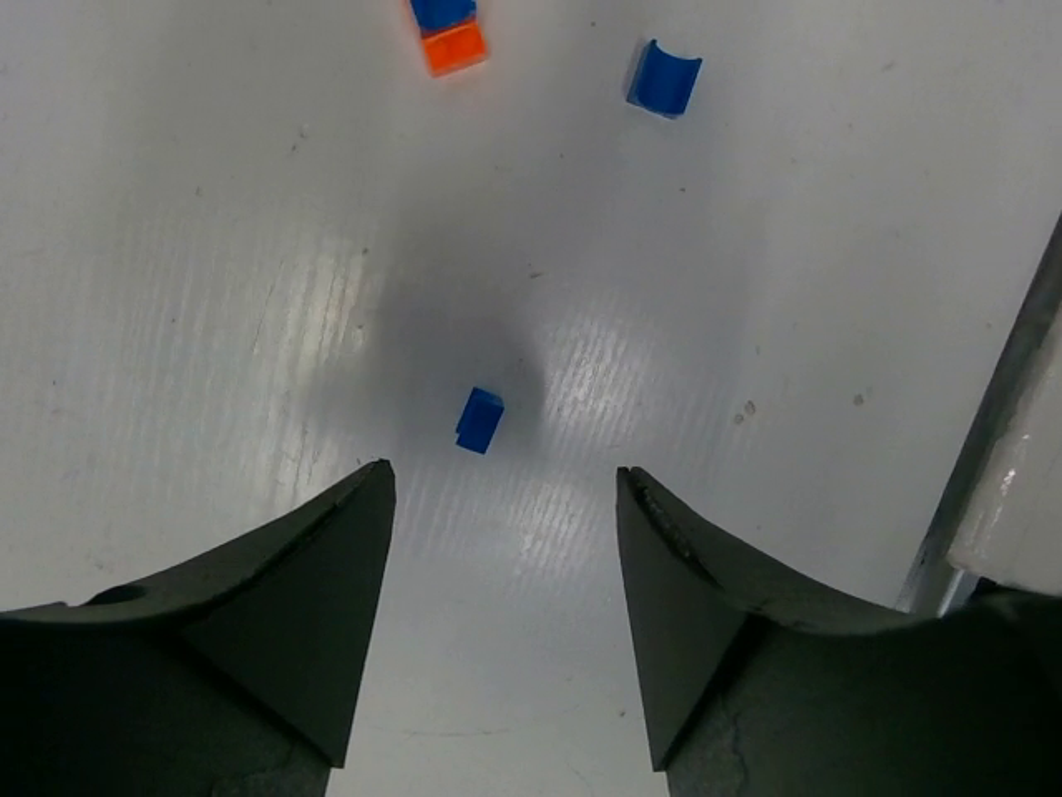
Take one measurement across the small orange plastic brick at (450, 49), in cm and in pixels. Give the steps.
Physical size ≈ 1.6 cm
Edge pixels: (427, 58), (482, 37)
Size in pixels = √((482 - 427)² + (58 - 37)²) = 59 px
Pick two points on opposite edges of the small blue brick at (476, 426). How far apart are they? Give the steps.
Physical size ≈ 1.8 cm
Edge pixels: (467, 449), (490, 394)
Size in pixels = √((490 - 467)² + (449 - 394)²) = 60 px
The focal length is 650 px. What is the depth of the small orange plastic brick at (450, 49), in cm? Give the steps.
Depth = focal length × physical size / size in pixels = 650 × 1.6 / 59 = 17.6 cm
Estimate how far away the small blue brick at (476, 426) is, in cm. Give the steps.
Depth = focal length × physical size / size in pixels = 650 × 1.8 / 60 = 19.5 cm
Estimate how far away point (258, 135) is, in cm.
18.0
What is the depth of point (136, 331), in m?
0.188
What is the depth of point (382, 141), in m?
0.184
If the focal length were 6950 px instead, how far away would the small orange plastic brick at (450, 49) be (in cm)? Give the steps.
Depth = focal length × physical size / size in pixels = 6950 × 1.6 / 59 = 188.5 cm
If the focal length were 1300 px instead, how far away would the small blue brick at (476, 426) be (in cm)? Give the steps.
Depth = focal length × physical size / size in pixels = 1300 × 1.8 / 60 = 39.0 cm
